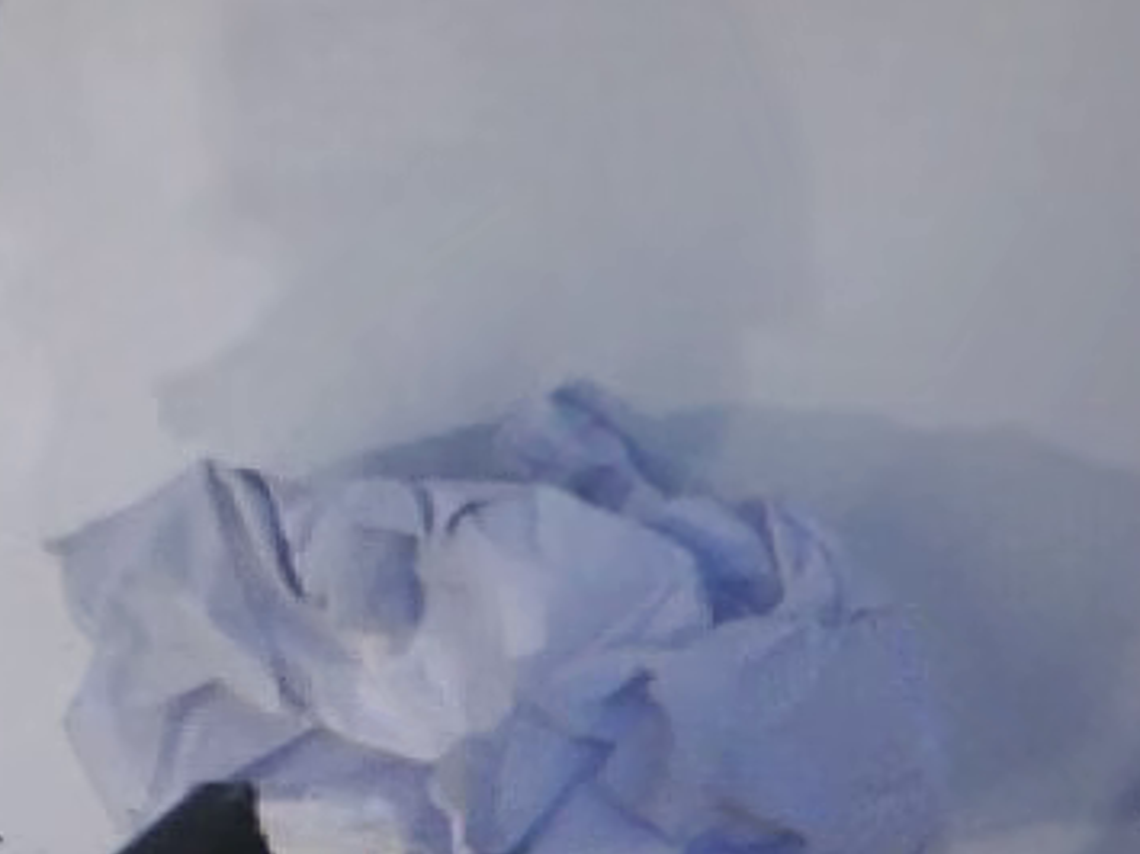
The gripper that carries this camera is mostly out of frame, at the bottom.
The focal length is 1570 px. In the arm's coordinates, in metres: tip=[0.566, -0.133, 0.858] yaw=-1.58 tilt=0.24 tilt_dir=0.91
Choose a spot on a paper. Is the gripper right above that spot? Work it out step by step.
Paper: pixel (515, 714)
Spot straight below the gripper: (726, 785)
Offset right in the picture ≈ -0.020 m
Offset up in the picture ≈ 0.002 m
Picture right, in the arm's axes = (cos(yaw), sin(yaw)) = (cos(-1.58), sin(-1.58)) = (-0.009, -1.000)
Picture up, in the arm's axes = (-sin(yaw), cos(yaw)) = (1.000, -0.009)
Move = offset right × picture right + offset up × picture up = -0.020 × (-0.009, -1.000) + 0.002 × (1.000, -0.009) = (0.002, 0.020) m
New position = tip + move = (0.566, -0.133) + (0.002, 0.020) = (0.568, -0.113) m
Distance to move = √(0.002² + 0.020²) = 0.02010 m
Lined up (within 0.02 m)? 0.02010 ≥ 0.02, so no
